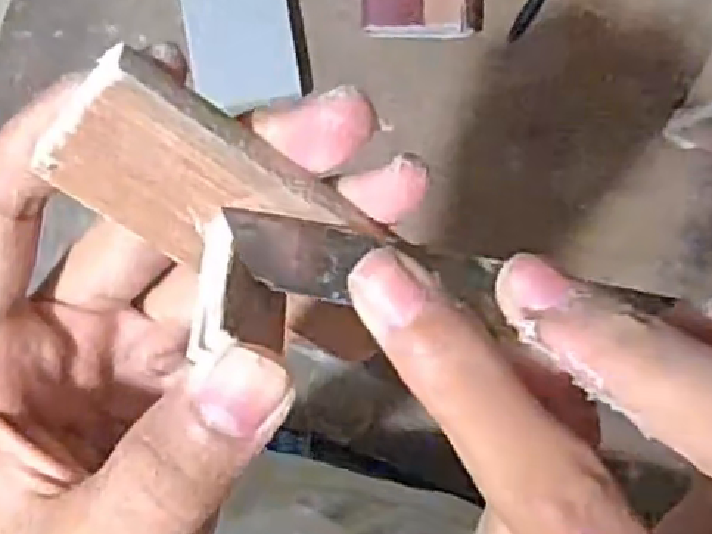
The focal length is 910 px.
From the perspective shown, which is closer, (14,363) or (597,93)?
(14,363)

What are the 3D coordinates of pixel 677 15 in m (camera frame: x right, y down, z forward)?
(0.189, -0.149, 0.556)

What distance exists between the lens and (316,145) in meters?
0.166

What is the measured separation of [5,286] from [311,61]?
0.393 meters

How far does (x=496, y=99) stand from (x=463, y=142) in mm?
32

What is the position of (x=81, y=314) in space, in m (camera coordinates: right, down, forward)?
(-0.061, 0.011, 0.198)

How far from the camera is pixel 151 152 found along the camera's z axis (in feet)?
0.530

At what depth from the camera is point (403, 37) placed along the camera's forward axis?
0.540 metres

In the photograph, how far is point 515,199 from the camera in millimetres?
561

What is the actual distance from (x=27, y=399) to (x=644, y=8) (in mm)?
475

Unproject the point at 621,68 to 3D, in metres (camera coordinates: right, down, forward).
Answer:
(0.155, -0.117, 0.553)

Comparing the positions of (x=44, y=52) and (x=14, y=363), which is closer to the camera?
(x=14, y=363)

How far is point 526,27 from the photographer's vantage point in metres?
0.556

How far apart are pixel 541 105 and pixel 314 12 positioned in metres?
0.148

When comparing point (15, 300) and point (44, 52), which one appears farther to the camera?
point (44, 52)

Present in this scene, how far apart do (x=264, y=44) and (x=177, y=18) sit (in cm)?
5.7

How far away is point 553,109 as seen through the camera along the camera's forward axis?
557mm

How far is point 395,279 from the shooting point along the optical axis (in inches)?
6.21

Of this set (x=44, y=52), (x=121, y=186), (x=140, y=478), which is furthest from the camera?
(x=44, y=52)

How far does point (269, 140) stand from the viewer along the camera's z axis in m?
0.169

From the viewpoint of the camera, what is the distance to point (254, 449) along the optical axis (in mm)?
152

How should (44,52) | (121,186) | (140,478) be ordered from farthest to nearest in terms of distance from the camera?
(44,52)
(121,186)
(140,478)

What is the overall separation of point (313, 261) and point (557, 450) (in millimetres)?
53
